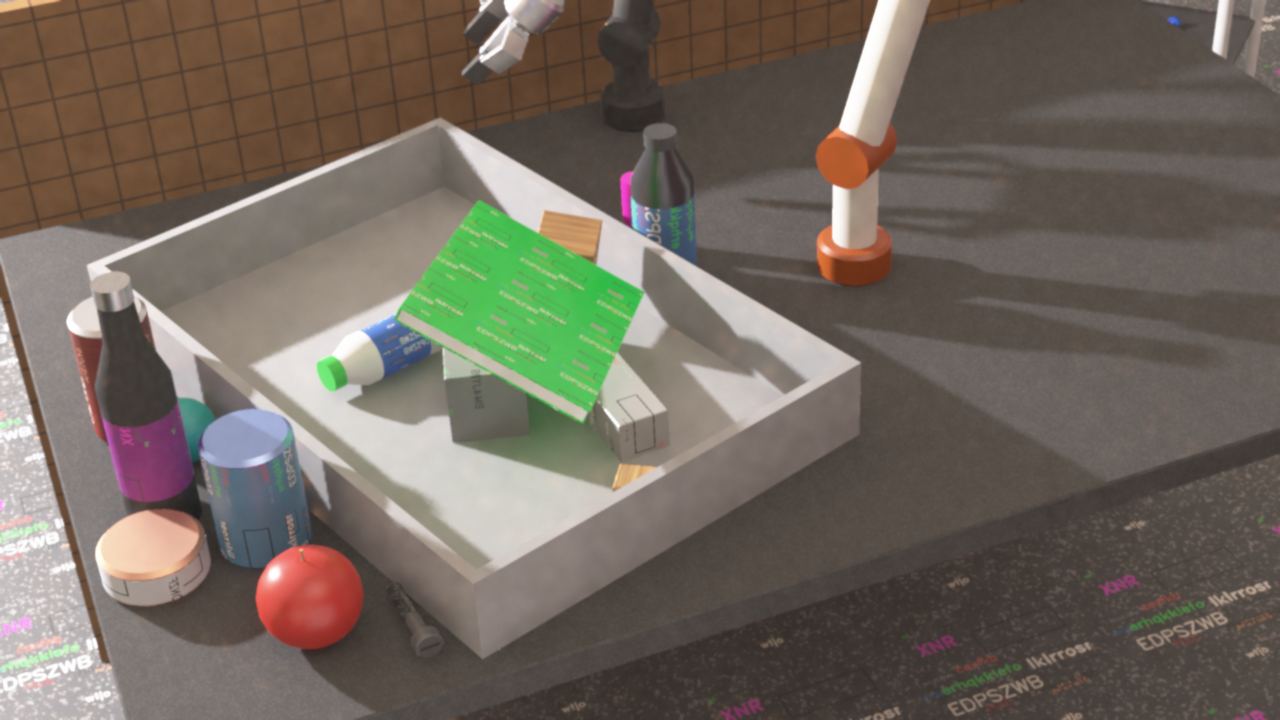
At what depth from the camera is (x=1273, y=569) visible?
2.48 m

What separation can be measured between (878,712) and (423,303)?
0.98 meters

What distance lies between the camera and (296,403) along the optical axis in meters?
1.76

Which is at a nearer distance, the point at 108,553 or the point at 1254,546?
the point at 108,553

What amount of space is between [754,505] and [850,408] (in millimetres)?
123

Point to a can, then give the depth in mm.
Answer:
[153, 557], 1548 mm

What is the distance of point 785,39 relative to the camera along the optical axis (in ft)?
7.69

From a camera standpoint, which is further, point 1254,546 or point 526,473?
point 1254,546

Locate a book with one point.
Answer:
[523,310]

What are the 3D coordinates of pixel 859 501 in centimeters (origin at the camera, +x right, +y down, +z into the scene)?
(17.9, 11.5, 162.0)

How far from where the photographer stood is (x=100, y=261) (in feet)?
6.02

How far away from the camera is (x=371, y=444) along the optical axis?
1707 millimetres

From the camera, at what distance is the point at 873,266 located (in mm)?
1865

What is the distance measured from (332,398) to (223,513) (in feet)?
0.77

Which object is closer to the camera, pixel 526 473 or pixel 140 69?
pixel 526 473

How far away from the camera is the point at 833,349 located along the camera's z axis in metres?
1.67

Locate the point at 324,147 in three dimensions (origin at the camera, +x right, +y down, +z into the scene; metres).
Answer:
(-0.347, -0.234, 2.186)

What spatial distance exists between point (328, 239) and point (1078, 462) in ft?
2.57

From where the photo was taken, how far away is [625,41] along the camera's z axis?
208.5 centimetres
